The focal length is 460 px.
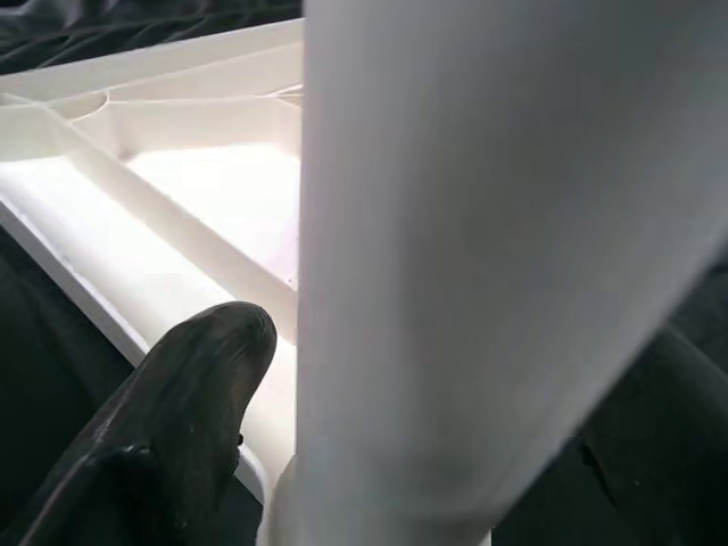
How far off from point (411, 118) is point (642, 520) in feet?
0.226

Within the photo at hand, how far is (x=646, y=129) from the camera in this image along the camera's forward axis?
6.6 cm

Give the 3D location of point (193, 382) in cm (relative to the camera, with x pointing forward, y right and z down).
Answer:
(6.7, -2.5, 1.7)

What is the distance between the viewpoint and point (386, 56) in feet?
0.283

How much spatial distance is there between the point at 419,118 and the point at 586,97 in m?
0.025

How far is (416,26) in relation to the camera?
0.077 metres

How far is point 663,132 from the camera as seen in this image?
0.220 ft

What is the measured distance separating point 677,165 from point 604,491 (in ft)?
0.169

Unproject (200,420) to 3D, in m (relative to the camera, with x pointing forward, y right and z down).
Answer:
(0.066, -0.023, 0.022)

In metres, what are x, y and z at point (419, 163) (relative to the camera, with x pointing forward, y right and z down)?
(0.074, 0.009, -0.017)

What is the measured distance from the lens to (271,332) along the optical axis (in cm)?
8.6

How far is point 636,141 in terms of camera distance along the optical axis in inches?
2.67

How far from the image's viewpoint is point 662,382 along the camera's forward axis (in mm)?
65

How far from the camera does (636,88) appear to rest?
0.062 meters

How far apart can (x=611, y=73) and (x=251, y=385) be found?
7.2 centimetres

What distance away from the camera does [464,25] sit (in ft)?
0.224

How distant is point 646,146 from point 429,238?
0.116 feet
